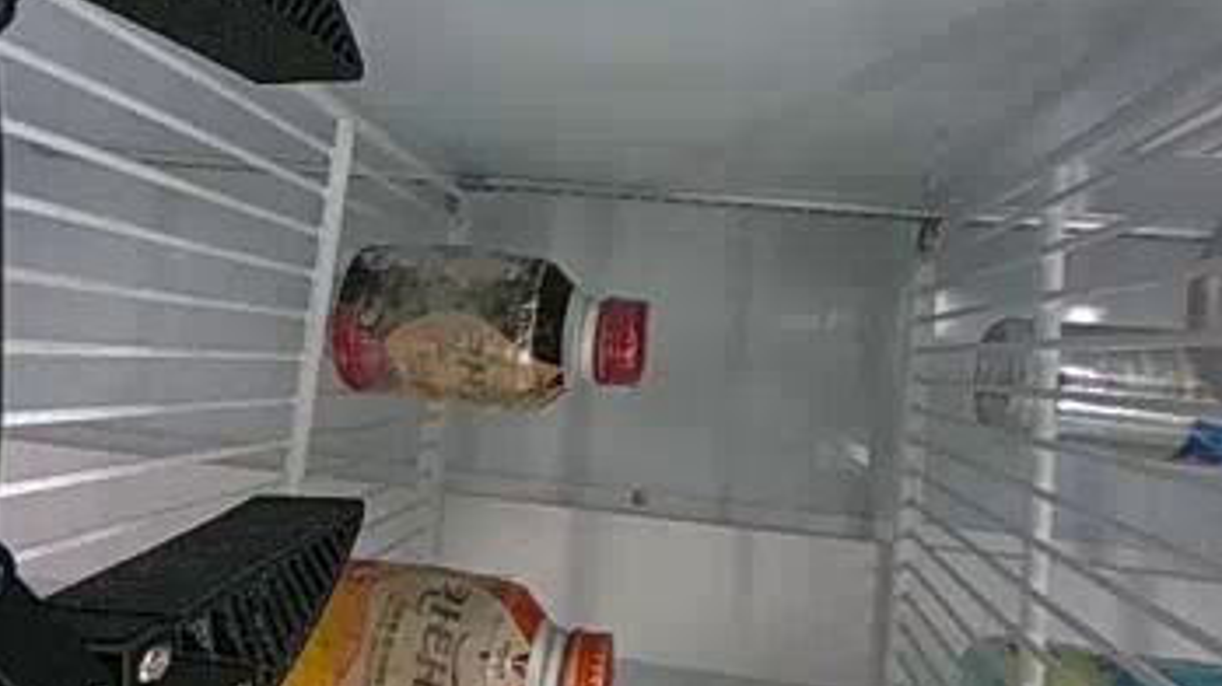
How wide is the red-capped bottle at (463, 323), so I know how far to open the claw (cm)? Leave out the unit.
6.2
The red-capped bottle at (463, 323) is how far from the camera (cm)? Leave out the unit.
30.4
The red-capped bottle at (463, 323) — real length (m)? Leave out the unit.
0.127
